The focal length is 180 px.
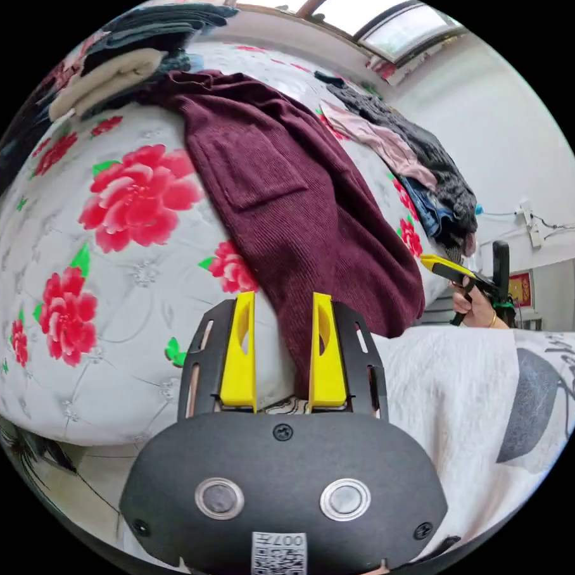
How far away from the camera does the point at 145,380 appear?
0.16 metres

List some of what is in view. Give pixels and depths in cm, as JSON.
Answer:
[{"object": "white flowered bed", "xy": [126, 282], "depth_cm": 17.5}]

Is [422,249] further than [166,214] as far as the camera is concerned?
Yes

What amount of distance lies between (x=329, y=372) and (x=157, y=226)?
0.883ft

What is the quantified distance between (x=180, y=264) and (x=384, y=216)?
1.633 ft

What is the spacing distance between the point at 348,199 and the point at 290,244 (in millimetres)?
183

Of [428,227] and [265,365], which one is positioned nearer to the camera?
[265,365]

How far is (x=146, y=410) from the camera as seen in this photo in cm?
15.1

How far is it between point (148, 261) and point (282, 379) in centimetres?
25.0

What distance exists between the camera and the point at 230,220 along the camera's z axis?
0.24 m

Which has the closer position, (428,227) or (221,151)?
(221,151)

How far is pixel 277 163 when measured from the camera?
0.27 m

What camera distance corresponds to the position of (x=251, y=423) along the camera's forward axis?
47 millimetres

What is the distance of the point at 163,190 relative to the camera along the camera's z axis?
0.21 meters

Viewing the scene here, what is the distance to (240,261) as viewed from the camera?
24.2 centimetres

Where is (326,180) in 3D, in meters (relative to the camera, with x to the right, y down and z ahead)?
(0.074, -0.205, 0.302)

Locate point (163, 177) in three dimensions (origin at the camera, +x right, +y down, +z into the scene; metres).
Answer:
(-0.198, -0.178, 0.213)

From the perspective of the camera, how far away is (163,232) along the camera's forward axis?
20.5 cm
